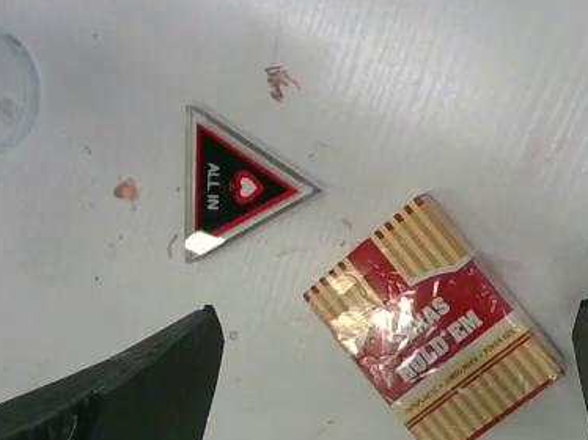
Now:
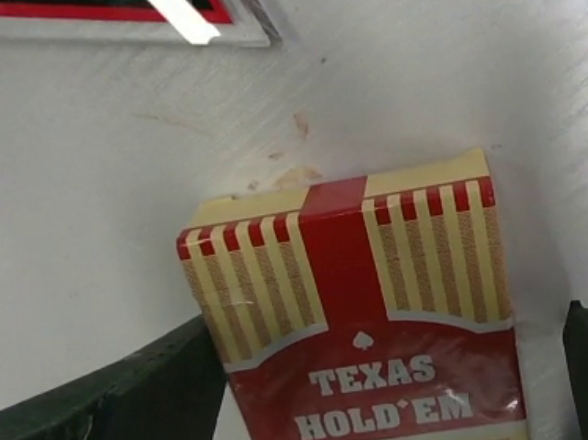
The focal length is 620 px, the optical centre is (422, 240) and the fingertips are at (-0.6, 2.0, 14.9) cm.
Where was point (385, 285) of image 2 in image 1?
[399, 268]
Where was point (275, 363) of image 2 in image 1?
[372, 338]
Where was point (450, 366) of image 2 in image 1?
[454, 298]
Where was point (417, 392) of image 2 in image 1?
[446, 322]
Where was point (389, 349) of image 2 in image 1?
[419, 303]
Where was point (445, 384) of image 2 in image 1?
[457, 310]
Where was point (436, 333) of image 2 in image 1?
[436, 282]
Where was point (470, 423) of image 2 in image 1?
[484, 328]
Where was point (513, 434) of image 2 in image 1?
[512, 324]
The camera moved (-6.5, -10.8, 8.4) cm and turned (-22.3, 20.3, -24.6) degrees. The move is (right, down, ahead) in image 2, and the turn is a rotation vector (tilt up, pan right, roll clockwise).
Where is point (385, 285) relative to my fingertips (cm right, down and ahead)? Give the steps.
Same point in image 1: (399, 268)
Lens distortion: small
Without the rotation = (399, 268) rotated by (22.3, -20.3, 24.6) degrees = (207, -52)
Shift in y = -52 - 285 = -337 px
Pixels from centre = -52 - 240 = -292 px
Depth = (focal length · move down - pixels from centre · move ahead) / shift = (620 · (-10.8) - (-292) · 8.4) / (-337) = (-6696 - (-2452.8)) / (-337) = -4243.2 / (-337) = 12.6 cm
Right of the camera = (x - centre x) · depth / focal length = (385 - 422) · 12.6 / 620 = -0.8 cm
Down from the camera = (y - centre y) · depth / focal length = (285 - 240) · 12.6 / 620 = 0.9 cm
From the fingertips = (right, down, depth) - fingertips = (-0.8, 0.9, 12.6) - (-0.6, 2.0, 14.9) = (-0.2, -1.1, -2.3) cm
Between the fingers? no
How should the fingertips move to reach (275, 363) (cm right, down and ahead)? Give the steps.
Same point in image 1: (372, 338)
Lens distortion: small
Without the rotation = (372, 338) rotated by (22.3, -20.3, 24.6) degrees = (148, 9)
Shift in y = 9 - 363 = -354 px
Pixels from centre = 9 - 240 = -231 px
Depth = (focal length · move down - pixels from centre · move ahead) / shift = (620 · (-10.8) - (-231) · 8.4) / (-354) = (-6696 - (-1940.4)) / (-354) = -4755.6 / (-354) = 13.4 cm
Right of the camera = (x - centre x) · depth / focal length = (275 - 422) · 13.4 / 620 = -3.2 cm
Down from the camera = (y - centre y) · depth / focal length = (363 - 240) · 13.4 / 620 = 2.7 cm
From the fingertips = (right, down, depth) - fingertips = (-3.2, 2.7, 13.4) - (-0.6, 2.0, 14.9) = (-2.6, 0.7, -1.5) cm
Between the fingers? maybe
